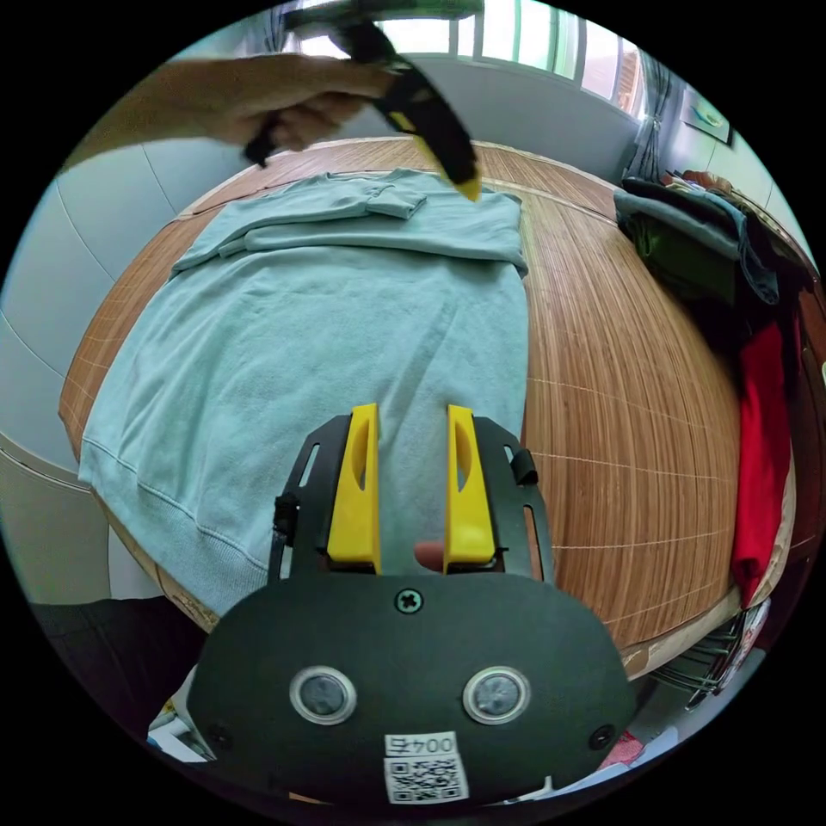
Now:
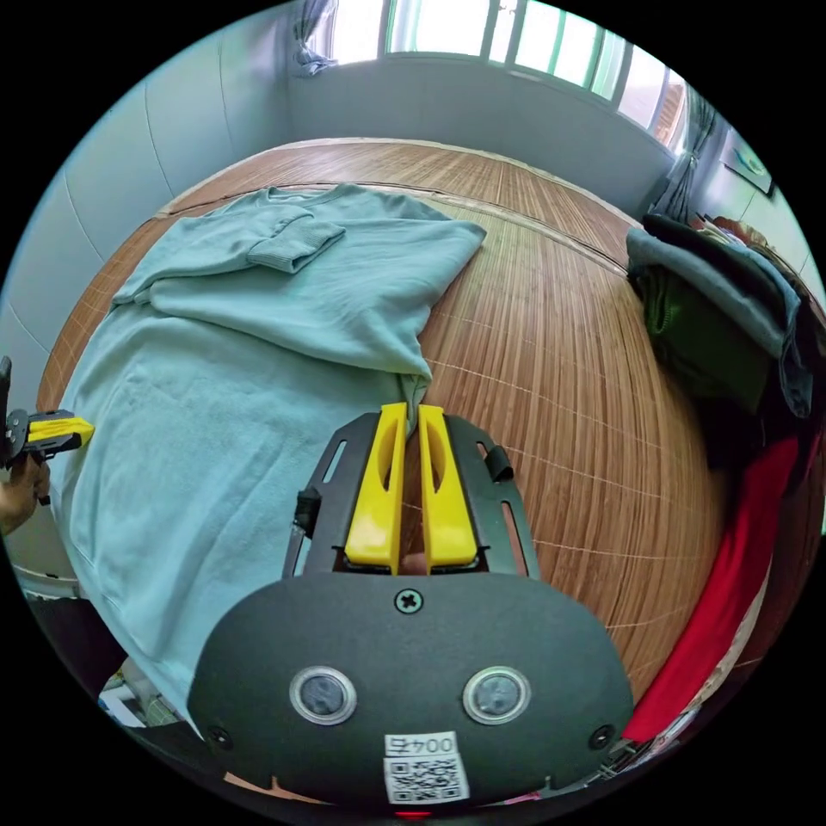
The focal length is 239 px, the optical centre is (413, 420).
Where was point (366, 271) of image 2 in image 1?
[463, 219]
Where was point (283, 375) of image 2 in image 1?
[440, 268]
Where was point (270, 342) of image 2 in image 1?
[421, 250]
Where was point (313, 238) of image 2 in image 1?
[408, 199]
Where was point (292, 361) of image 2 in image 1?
[443, 261]
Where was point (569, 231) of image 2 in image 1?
[567, 197]
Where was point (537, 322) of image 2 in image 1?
[572, 249]
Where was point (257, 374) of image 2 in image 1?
[418, 268]
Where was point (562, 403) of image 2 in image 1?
[602, 289]
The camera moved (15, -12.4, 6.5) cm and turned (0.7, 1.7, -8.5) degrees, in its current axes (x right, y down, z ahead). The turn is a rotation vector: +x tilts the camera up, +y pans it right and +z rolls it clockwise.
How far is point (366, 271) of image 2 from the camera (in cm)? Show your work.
In image 1: (463, 219)
Lens distortion: too large to triangulate
Depth by eye ≈ 20.6 cm
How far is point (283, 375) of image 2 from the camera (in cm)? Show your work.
In image 1: (440, 268)
Lens distortion: too large to triangulate
Depth by eye ≈ 17.1 cm
